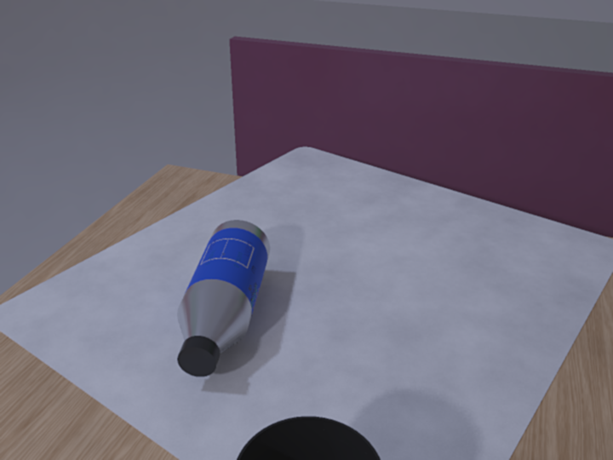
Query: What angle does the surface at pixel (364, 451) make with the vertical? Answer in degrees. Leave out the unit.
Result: 1
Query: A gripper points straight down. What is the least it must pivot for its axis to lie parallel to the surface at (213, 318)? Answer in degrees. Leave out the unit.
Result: 57
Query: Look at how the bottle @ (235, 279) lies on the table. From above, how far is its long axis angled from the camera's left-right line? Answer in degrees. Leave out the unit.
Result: 84
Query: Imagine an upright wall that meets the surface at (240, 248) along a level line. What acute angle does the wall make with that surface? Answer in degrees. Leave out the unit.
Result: 68
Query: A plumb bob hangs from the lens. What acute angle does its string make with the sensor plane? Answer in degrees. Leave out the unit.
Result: 31
